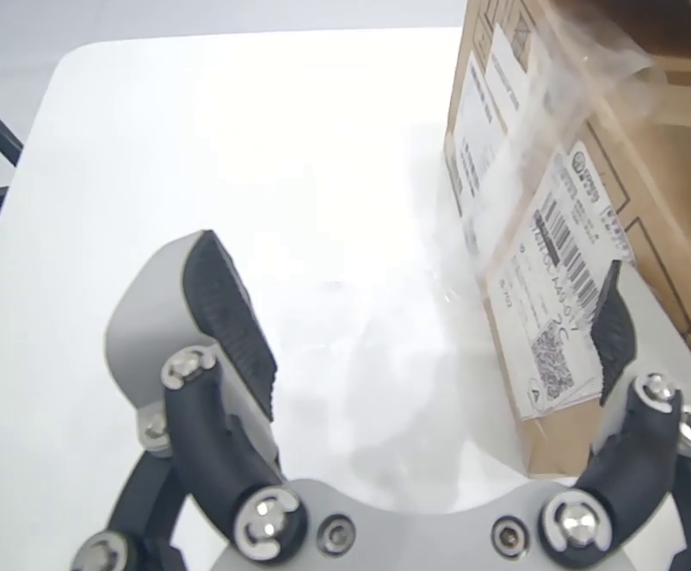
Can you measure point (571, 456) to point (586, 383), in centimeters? 3.8 centimeters
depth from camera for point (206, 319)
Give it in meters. 0.096 meters
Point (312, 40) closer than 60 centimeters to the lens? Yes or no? yes
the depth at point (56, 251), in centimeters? 28.6 centimeters
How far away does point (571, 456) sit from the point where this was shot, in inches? 6.1 inches
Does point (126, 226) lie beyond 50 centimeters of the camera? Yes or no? no
